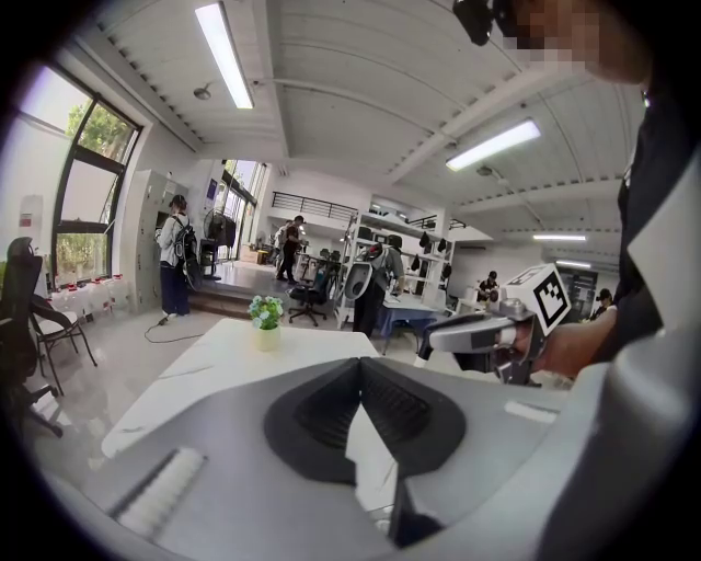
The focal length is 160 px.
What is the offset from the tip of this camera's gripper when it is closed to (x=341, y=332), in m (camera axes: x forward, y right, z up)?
(0.706, -0.066, -0.220)

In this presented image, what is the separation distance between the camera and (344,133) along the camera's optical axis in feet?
6.337

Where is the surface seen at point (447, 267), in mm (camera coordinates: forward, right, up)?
(2934, 1828, 214)

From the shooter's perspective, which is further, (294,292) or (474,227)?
(474,227)

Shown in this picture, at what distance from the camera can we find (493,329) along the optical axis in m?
0.152

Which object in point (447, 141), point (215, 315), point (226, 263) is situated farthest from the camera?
point (226, 263)

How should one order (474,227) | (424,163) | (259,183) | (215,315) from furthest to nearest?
(259,183) > (474,227) > (424,163) > (215,315)

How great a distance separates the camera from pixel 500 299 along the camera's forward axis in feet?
0.614

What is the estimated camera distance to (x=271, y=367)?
0.449m

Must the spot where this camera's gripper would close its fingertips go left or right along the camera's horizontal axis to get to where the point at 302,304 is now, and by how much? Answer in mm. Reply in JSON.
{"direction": "left", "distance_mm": 882}

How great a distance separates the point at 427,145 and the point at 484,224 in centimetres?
329.9

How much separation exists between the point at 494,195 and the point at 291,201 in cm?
566.6

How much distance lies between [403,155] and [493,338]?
2.963 m

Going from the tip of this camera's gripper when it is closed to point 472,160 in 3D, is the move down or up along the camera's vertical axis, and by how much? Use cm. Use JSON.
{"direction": "up", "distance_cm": 141.4}

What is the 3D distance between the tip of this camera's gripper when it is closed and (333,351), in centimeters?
57.7

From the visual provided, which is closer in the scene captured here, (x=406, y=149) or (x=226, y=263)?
(x=406, y=149)

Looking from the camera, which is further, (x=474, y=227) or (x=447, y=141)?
(x=474, y=227)

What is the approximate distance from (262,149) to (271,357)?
3311mm

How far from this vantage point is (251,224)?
18.578 feet

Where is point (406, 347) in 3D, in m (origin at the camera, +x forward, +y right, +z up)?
(2.290, 0.806, -1.027)

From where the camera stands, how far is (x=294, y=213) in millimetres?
5265

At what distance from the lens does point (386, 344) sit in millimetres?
2001

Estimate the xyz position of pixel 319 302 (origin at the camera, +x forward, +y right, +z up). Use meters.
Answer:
(2.548, -0.524, -0.377)

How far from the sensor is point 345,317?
8.532ft

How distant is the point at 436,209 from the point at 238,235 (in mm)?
6349

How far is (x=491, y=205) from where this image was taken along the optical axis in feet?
8.406

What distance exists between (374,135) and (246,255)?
225.36 inches
